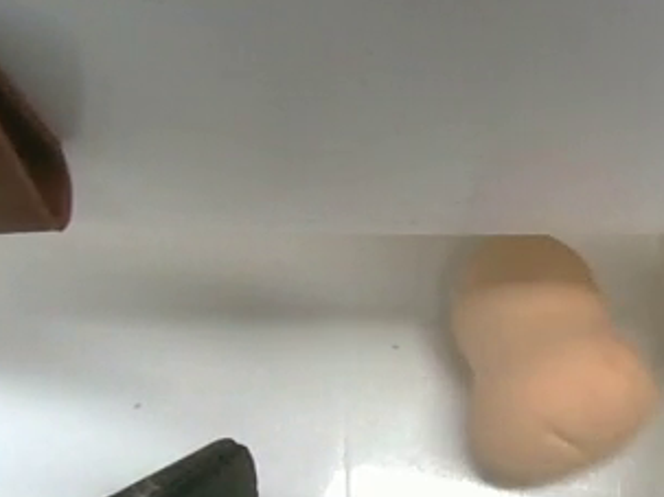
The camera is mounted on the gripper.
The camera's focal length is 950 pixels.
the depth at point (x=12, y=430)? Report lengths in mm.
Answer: 233 mm
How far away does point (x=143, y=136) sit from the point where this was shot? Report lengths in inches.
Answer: 5.3 in
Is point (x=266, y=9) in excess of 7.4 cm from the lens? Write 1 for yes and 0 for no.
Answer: 1
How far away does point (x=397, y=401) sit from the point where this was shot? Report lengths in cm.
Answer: 22.7 cm
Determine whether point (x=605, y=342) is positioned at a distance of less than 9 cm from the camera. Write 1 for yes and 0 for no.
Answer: 0
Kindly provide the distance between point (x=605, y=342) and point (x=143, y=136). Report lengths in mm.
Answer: 106 mm
